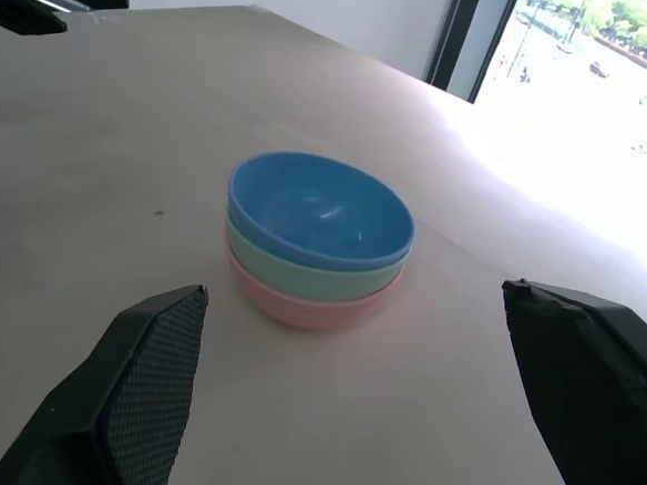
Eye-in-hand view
the point at (541,274) depth ... 42.1cm.
the point at (158,470) depth (from camera) ... 7.1cm.
the point at (308,182) depth from viewpoint ... 35.2cm.
the point at (124,435) vs the point at (366,127) farther ... The point at (366,127).
the point at (525,307) vs the point at (428,146) nearer camera ... The point at (525,307).
